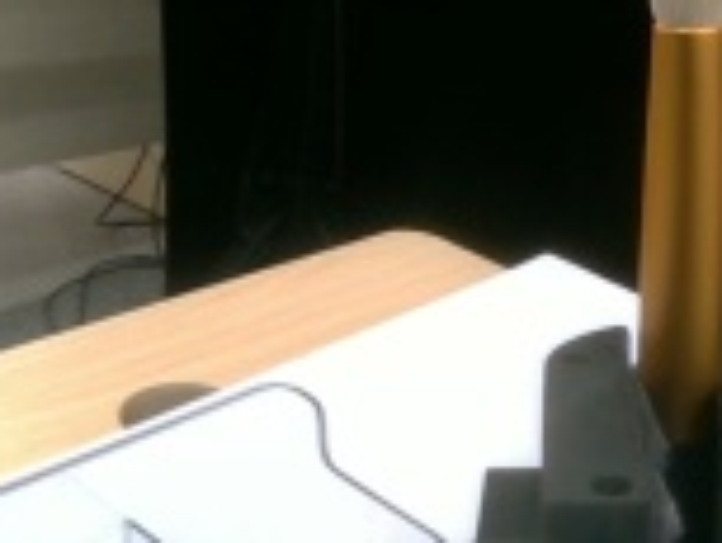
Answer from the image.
Query: Tell me how far it is between the surface at (40, 356) and the surface at (450, 450). No need to be exact. Don't use digits.
Result: nineteen centimetres
Query: Guess how far the surface at (436, 394) is from the lens. No need to be exact. Don't use digits.
Result: forty-five centimetres
Query: The surface at (469, 21) to the surface at (261, 295), how far? No need to be exact. Don't use digits.
Result: eighty-seven centimetres
Query: Say the depth of the surface at (450, 450). No need to be exact. Don't use digits.
Result: forty-one centimetres
Query: Compared with the surface at (469, 21), is the surface at (172, 394) closer to the camera? Write 1 for yes and 0 for no.
Result: 1
Query: I'm checking: the surface at (535, 162) further than 300 centimetres from the camera? Write 1 for yes and 0 for no.
Result: 0
Query: Let me check the distance from the surface at (535, 162) to the surface at (436, 394). No need to be exact. Don't use digits.
Result: ninety-one centimetres
